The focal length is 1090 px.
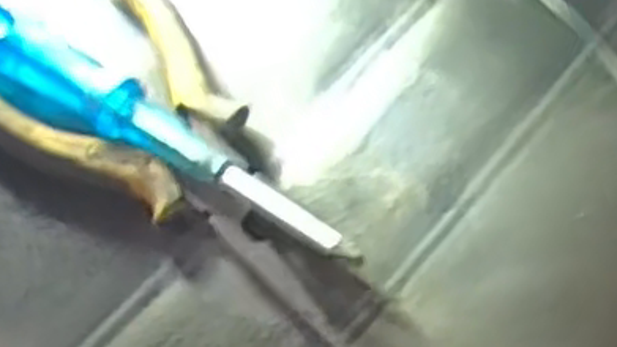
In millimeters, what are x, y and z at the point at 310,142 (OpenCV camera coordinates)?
(0, -10, 373)

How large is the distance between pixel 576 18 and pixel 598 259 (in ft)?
0.283

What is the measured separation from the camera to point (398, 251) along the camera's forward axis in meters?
0.357

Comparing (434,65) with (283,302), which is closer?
(283,302)

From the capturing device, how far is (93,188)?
35.6 cm

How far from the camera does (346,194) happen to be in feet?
1.193

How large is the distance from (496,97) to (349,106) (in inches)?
1.95

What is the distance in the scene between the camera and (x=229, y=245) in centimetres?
35.2

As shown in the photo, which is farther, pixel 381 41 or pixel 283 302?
pixel 381 41

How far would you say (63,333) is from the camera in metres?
0.351

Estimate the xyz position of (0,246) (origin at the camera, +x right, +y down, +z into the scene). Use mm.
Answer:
(-104, 25, 359)

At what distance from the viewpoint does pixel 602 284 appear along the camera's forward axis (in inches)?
14.04

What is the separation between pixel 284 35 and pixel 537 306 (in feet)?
0.427

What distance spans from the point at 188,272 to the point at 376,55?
100 millimetres

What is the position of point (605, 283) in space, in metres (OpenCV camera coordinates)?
(0.095, 0.035, 0.357)

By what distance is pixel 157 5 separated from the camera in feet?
1.252

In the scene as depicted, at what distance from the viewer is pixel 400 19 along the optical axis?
1.279ft

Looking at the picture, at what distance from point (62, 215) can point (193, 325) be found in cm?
5.8

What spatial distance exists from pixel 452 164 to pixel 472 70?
36 mm

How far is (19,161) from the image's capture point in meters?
0.359
